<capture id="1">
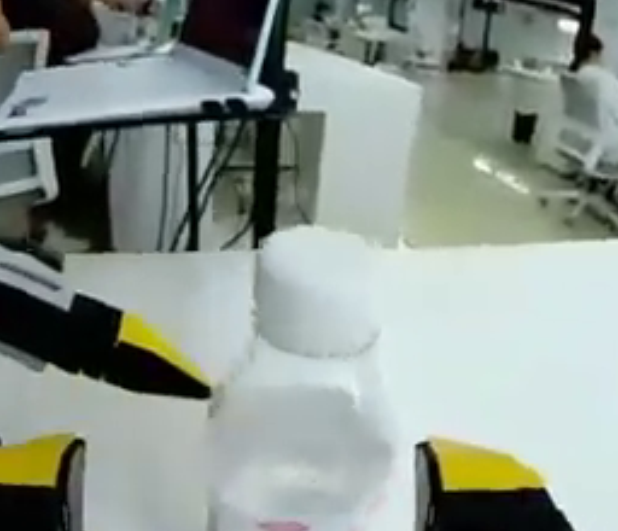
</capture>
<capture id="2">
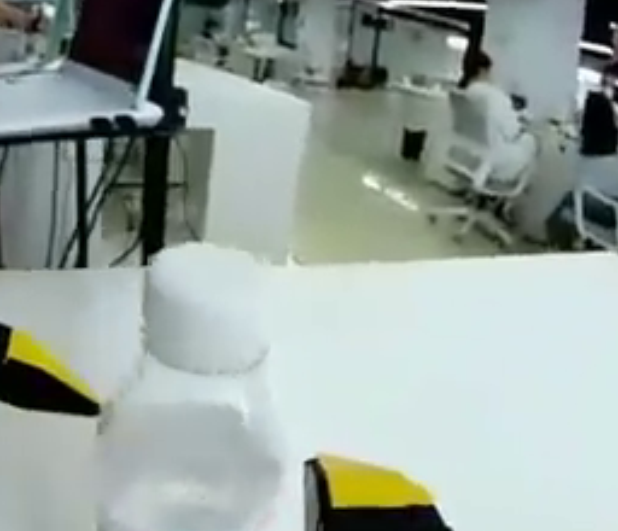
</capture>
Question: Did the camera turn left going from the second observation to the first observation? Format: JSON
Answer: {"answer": "yes"}

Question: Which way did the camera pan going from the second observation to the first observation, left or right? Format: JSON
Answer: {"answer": "left"}

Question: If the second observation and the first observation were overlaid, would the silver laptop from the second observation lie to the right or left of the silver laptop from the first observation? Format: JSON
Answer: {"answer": "left"}

